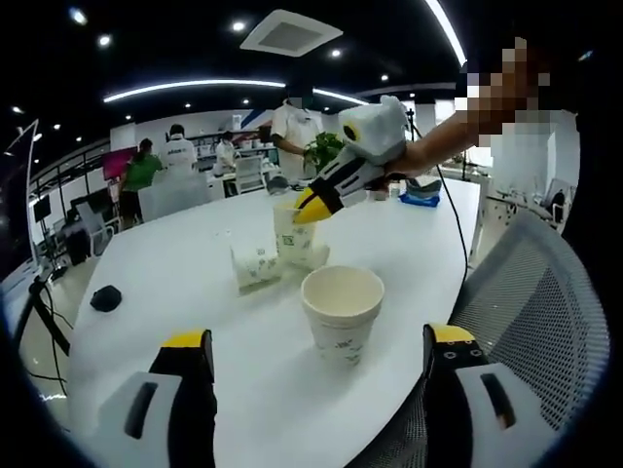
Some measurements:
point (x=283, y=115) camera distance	148.6 centimeters
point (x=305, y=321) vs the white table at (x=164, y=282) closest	point (x=305, y=321)
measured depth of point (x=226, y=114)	444.2 centimeters
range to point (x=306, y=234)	30.2 centimeters
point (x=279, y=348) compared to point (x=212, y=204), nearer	point (x=279, y=348)
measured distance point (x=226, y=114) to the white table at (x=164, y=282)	560.5 centimeters
